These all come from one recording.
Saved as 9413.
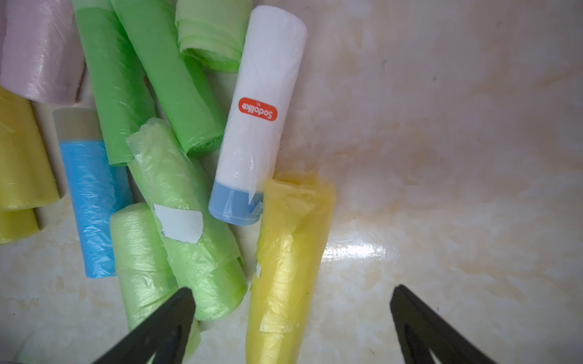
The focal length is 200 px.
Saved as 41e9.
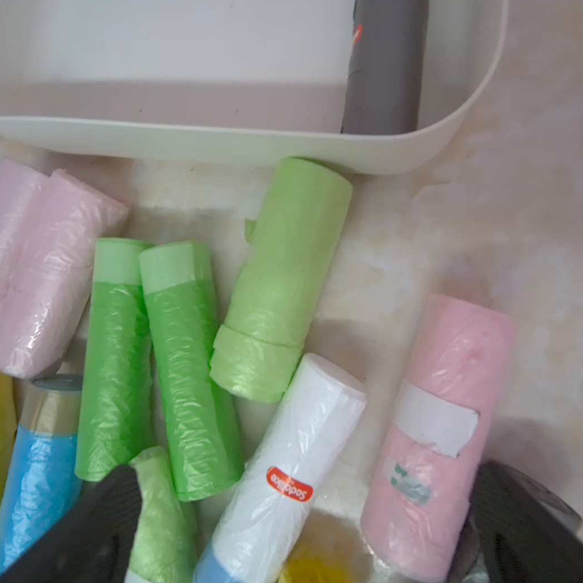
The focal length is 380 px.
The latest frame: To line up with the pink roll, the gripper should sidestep right.
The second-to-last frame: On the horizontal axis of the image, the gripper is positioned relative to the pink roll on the right.
